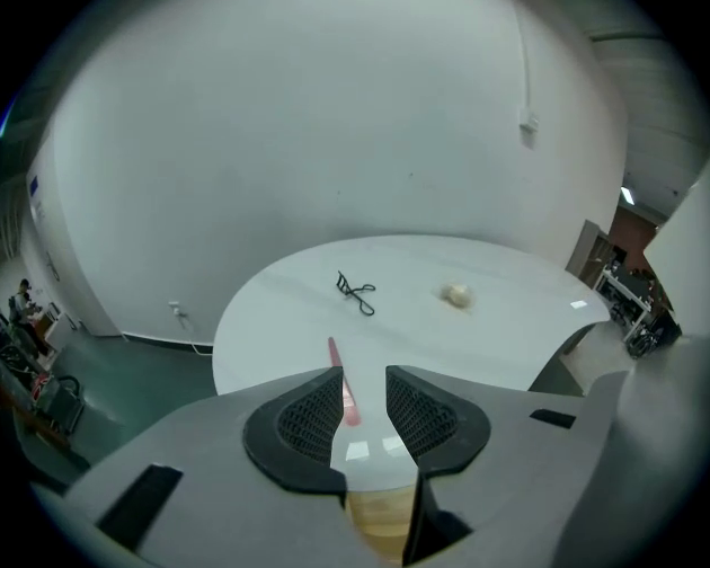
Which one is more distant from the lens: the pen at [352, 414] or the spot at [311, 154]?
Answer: The spot at [311, 154].
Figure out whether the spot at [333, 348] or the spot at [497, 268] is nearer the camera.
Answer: The spot at [333, 348].
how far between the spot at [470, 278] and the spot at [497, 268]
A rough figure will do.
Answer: 158 mm.
